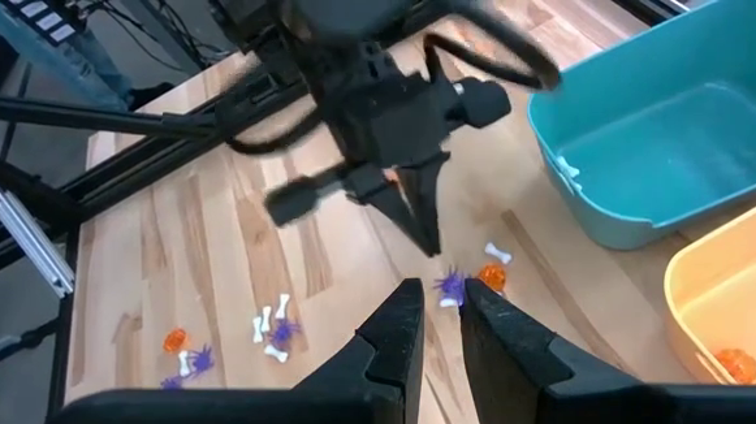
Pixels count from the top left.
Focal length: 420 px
Would rotating the camera to the right push the teal bin seen at (679,122) further from the centre of view?
A. yes
B. no
Answer: B
Of the two sideways gaps around the white bone seen at (492,251), is the gap to the left border the smaller one?
A. no
B. yes
Answer: A
